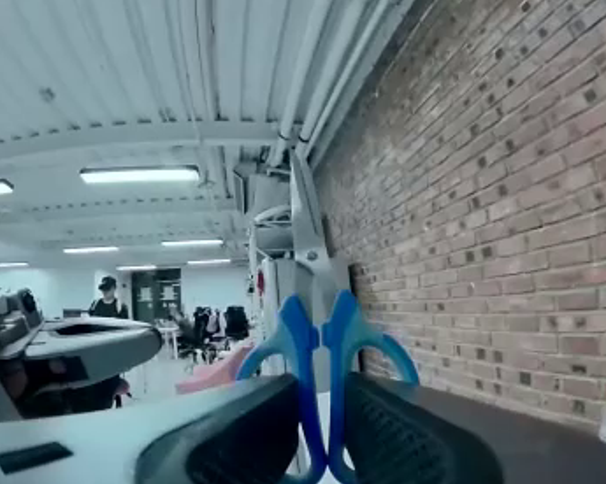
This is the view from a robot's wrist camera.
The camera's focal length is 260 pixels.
**Question:** Is the spot at pixel [250, 128] in front of the scissors at [299, 339], as seen from the camera?
**Answer:** no

**Question:** Which is the more faraway one, the spot at pixel [216, 279] or the spot at pixel [220, 174]?
**Answer:** spot at pixel [216, 279]

**Question:** Tell me the distance from the viewpoint to the spot at pixel [208, 320]. Answer in m. Leave out the unit.
**Answer:** 4.86

**Question:** Depth of the spot at pixel [499, 314] from the viewer? Answer in m. Leave out the unit.
**Answer:** 0.71

**Question:** Find the distance between the spot at pixel [201, 376] and the camera. Answer in m. Leave out the unit.
**Answer:** 2.14

**Question:** Depth reading at the spot at pixel [499, 337]? Answer in m. Leave out the unit.
**Answer:** 0.70

